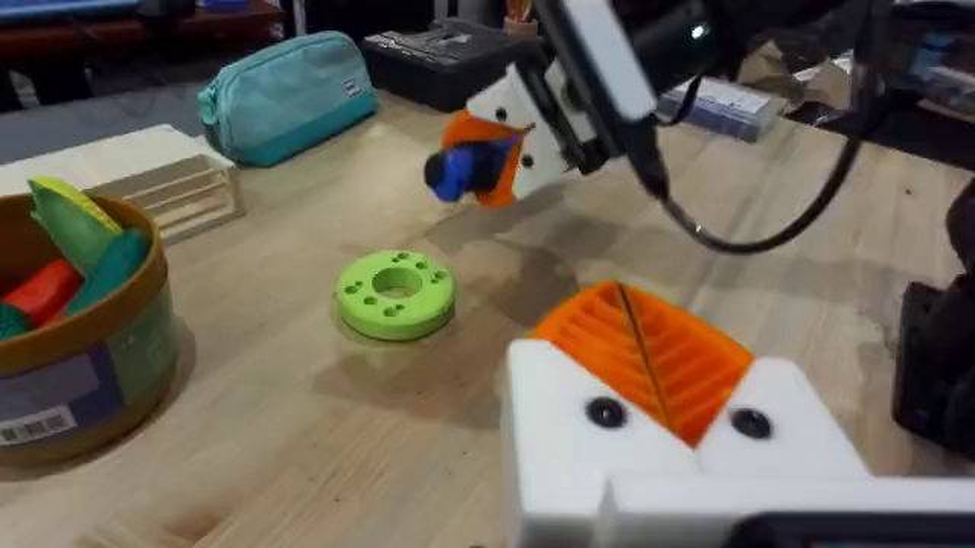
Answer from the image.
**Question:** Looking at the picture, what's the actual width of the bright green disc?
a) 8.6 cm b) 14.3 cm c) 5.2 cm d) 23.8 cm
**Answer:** a)

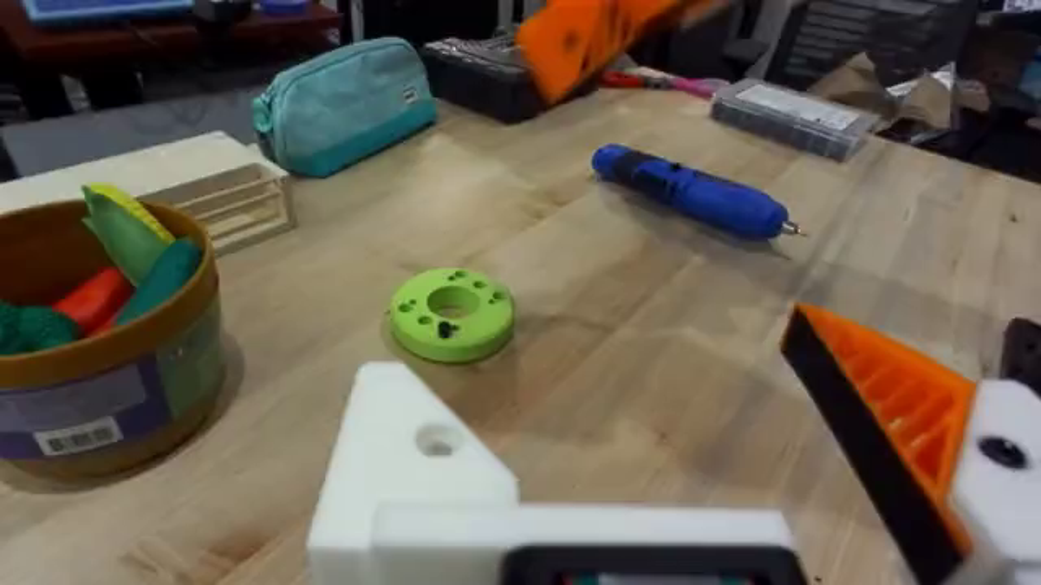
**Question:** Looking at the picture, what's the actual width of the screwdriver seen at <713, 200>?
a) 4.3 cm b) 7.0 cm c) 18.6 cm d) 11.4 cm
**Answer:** a)

